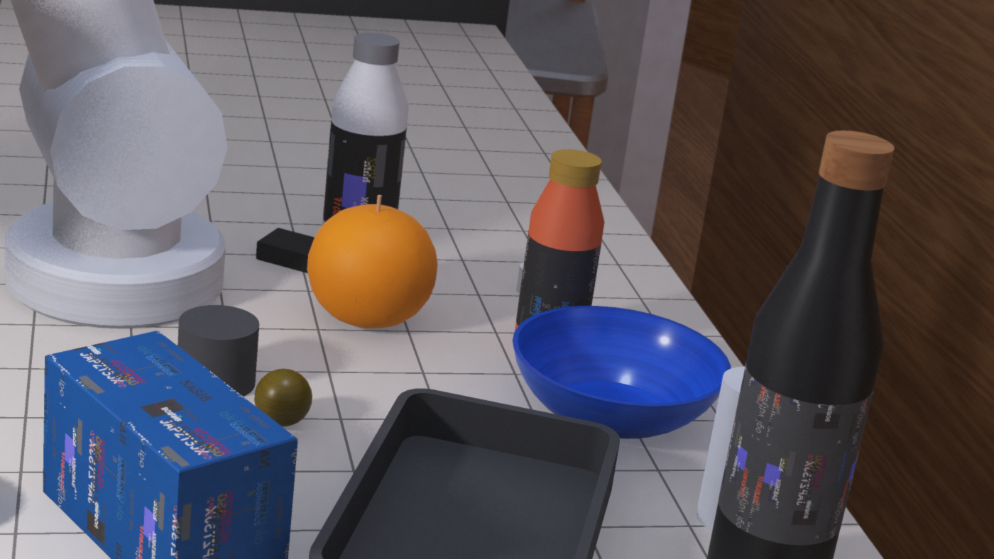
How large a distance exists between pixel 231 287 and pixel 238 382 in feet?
0.489

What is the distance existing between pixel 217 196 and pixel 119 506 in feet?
1.564

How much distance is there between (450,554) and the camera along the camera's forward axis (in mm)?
819

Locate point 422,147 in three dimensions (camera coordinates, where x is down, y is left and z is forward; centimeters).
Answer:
(-10.7, 6.1, 136.5)

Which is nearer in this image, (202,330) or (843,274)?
(843,274)

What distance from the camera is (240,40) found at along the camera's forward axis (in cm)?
157.6

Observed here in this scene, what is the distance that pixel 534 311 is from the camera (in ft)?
3.357

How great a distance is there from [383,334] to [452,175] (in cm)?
29.8

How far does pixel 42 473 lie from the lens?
0.847 meters

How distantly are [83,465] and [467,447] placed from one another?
21.9 cm

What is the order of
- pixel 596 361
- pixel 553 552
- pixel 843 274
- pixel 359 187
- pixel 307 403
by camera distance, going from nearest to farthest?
pixel 843 274, pixel 553 552, pixel 307 403, pixel 596 361, pixel 359 187

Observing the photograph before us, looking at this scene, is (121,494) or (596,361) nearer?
(121,494)

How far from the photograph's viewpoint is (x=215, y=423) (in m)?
0.760

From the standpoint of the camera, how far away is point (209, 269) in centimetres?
102.6

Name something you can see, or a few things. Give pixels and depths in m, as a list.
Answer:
- bottle (563,238): 0.999 m

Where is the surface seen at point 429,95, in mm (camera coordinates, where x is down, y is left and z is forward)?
(-163, 59, 1493)

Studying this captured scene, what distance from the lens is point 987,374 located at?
129.7 cm

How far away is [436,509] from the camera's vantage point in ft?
2.804
